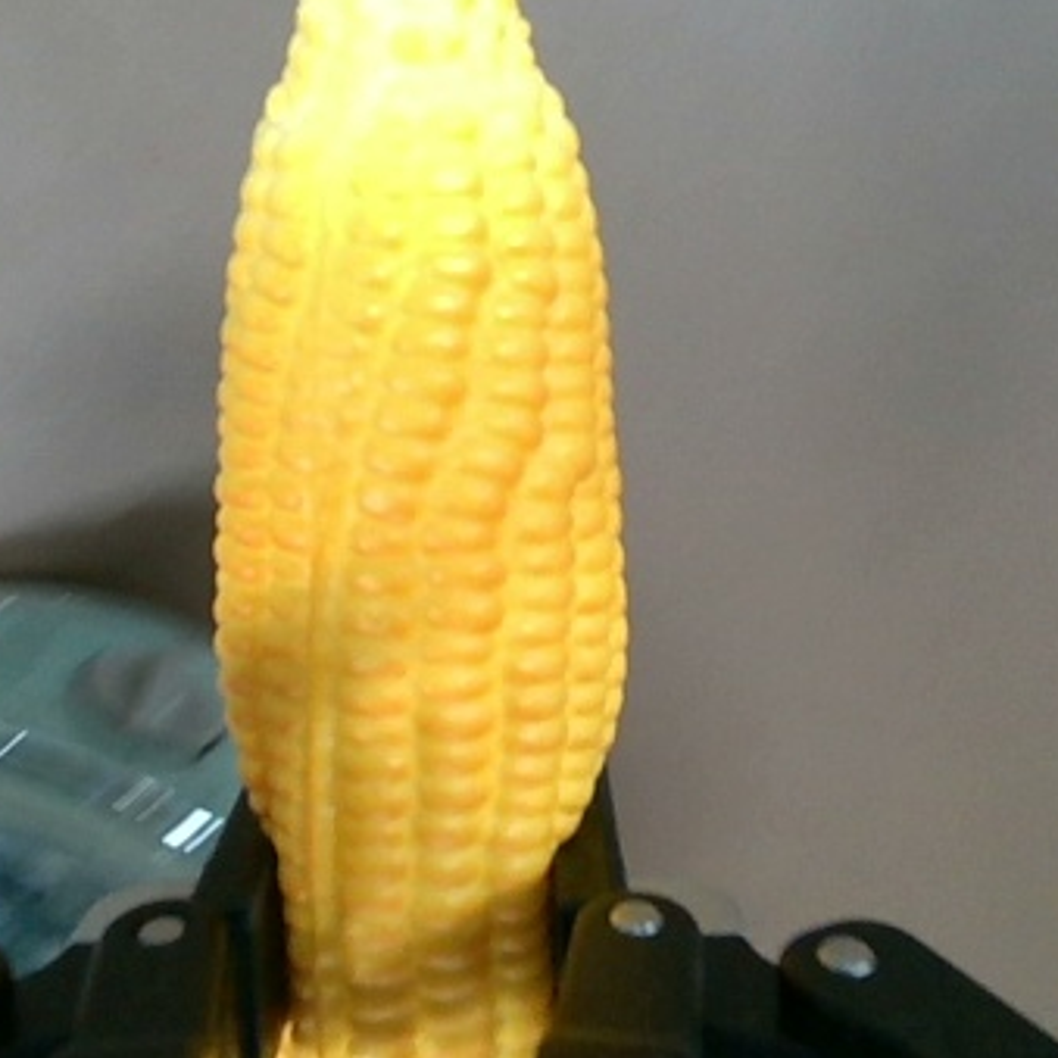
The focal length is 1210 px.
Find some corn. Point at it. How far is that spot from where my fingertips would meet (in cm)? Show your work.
Where the fingertips would meet: at (430, 816), depth ≈ 16.4 cm
Corn: at (422, 597), depth ≈ 12.4 cm
Forward = object depth - fingertip depth = 12.4 - 16.4 = -4.0 cm
Right of the fingertips ≈ 0.2 cm
Down from the fingertips ≈ -3.7 cm
Straight-line distance = sqrt(forward^2 + right^2 + down^2) = sqrt((-4.0)^2 + 0.2^2 + (-3.7)^2) = 5.5 cm
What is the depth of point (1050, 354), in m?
0.384
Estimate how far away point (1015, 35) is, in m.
0.360
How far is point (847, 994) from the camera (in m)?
0.103
